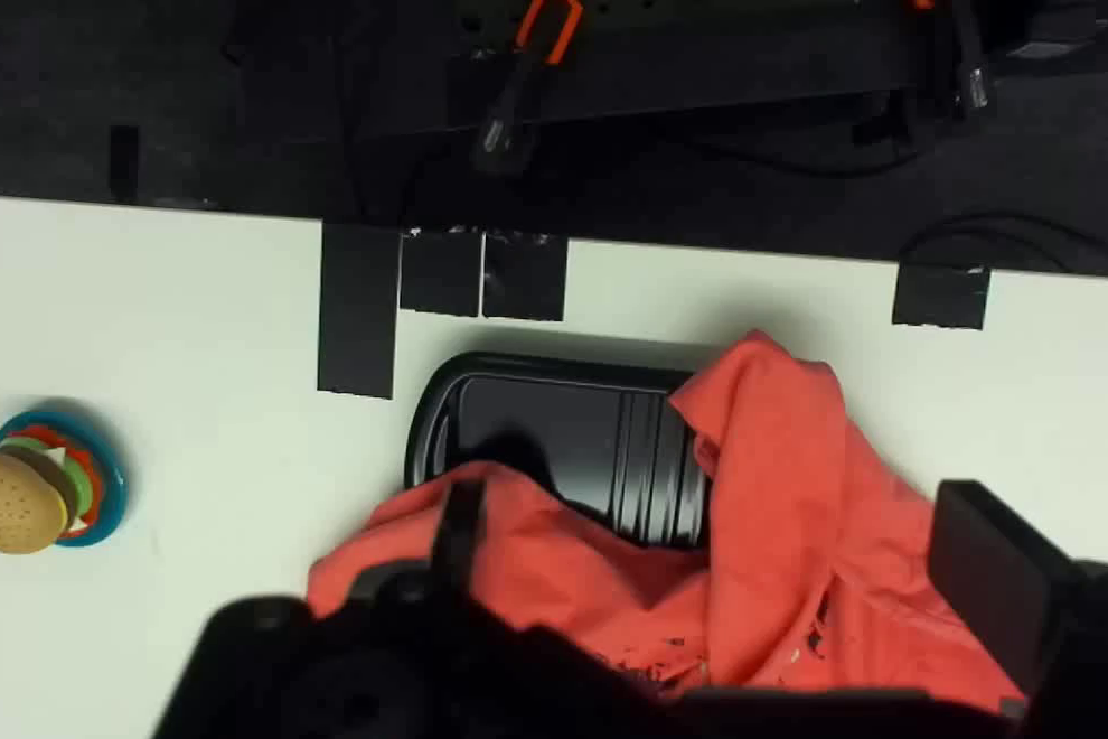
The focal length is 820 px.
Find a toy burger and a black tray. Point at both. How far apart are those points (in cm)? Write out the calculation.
Toy burger: at (40, 490), depth ≈ 50.2 cm
Black tray: at (572, 421), depth ≈ 51.2 cm
Gap across the image ≈ 32.8 cm
Depth gap = 51.2 − 50.2 = 1.0 cm
Straight-line distance = √(gap across the image² + depth gap²) = √(32.8² + 1.0²) = 32.8 cm
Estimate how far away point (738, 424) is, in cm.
44.1
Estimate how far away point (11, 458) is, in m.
0.502
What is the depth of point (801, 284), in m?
0.473
